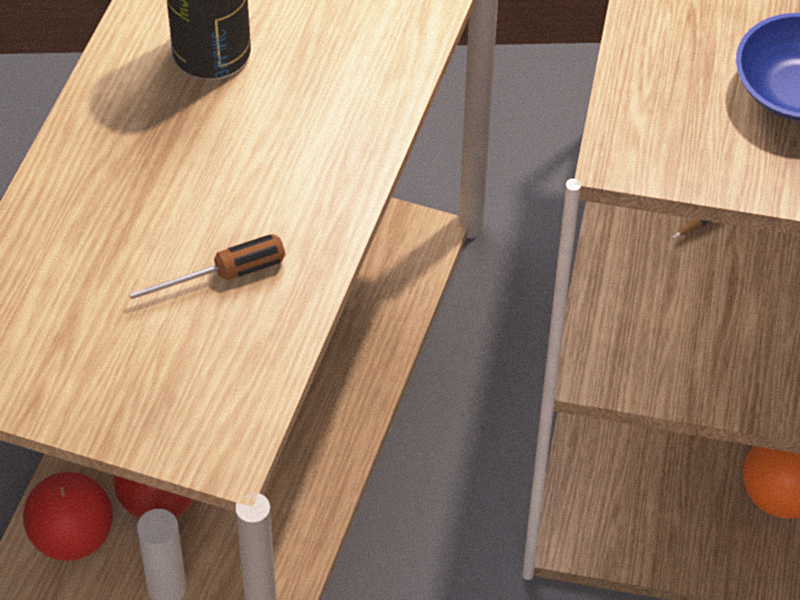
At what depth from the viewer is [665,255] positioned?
1.530 m

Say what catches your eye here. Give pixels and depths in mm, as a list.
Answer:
- screwdriver (232,262): 1422 mm

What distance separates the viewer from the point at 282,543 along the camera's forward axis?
65.26 inches

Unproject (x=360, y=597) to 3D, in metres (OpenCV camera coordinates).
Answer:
(-0.028, 0.214, 1.647)

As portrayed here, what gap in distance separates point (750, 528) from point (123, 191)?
0.529 m

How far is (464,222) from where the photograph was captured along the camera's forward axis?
181.7 cm

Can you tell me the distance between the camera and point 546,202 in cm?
185.3

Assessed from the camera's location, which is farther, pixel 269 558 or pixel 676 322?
pixel 676 322

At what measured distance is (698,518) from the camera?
1671mm

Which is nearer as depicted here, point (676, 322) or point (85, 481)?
point (676, 322)

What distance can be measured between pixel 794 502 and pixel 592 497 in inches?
5.82

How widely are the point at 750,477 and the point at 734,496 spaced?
4.0cm

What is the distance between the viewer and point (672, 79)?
4.348ft

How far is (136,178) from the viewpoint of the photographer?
58.32 inches

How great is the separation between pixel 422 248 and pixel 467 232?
41 millimetres

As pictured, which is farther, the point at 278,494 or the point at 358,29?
the point at 278,494

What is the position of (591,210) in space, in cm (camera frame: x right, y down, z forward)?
(13.0, -6.1, 155.1)

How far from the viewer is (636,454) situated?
1.702m
